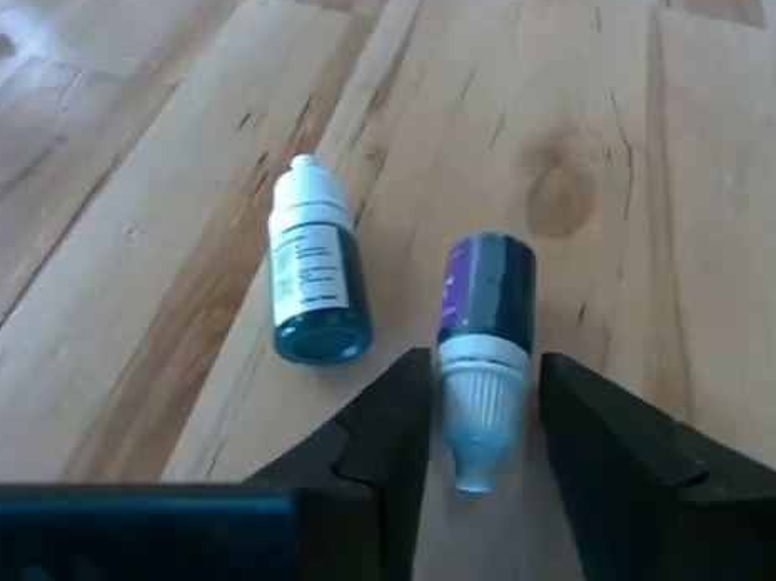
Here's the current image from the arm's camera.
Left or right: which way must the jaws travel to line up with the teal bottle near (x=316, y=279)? Left
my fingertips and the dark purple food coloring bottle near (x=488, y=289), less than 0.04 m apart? Yep
